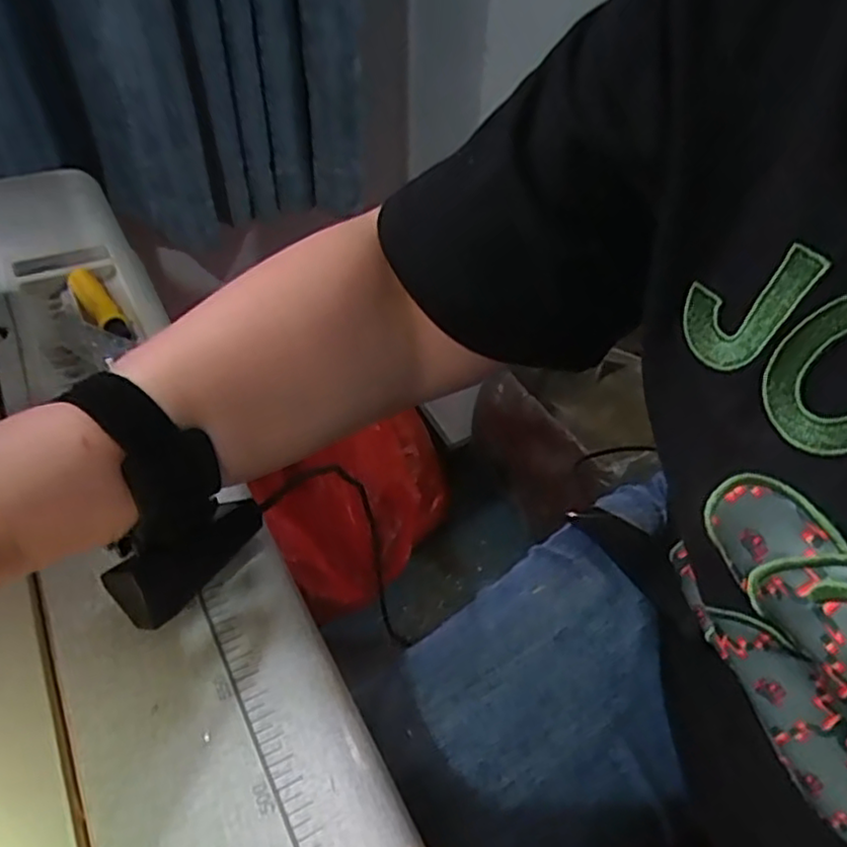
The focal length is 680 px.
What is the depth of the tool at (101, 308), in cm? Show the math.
Edges: (77, 268), (127, 339)
Physical span across the line of sight ≈ 6.3 cm
Span in pixels = √((127 − 77)² + (339 − 268)²) = 87 px
Depth = focal length × physical span ÷ span in pixels = 680 × 6.3 ÷ 87 = 49.2 cm
